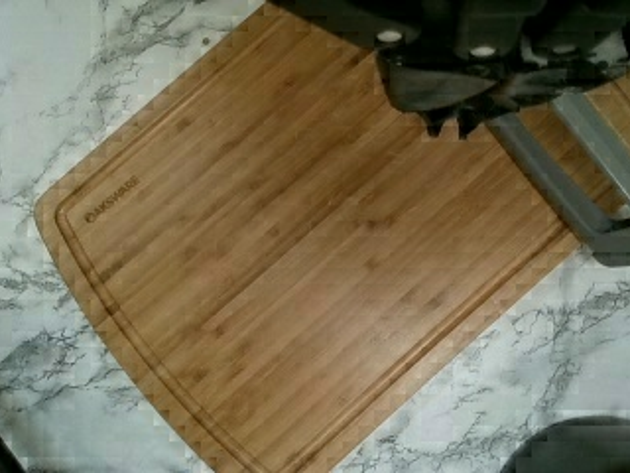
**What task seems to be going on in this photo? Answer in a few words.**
Unclear; perhaps handling kitchen items

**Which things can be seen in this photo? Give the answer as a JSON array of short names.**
["wooden cutting board", "marble-patterned surface", "black gripper", "grey frame-like object", "dark rounded object"]

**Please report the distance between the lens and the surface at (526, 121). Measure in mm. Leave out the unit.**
438

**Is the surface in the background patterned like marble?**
Yes, it is.

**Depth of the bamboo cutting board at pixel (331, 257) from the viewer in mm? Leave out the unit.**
444

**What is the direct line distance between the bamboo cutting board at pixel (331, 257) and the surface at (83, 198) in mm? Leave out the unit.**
195

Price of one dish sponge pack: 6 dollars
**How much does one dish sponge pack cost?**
One dish sponge pack costs 6 dollars.

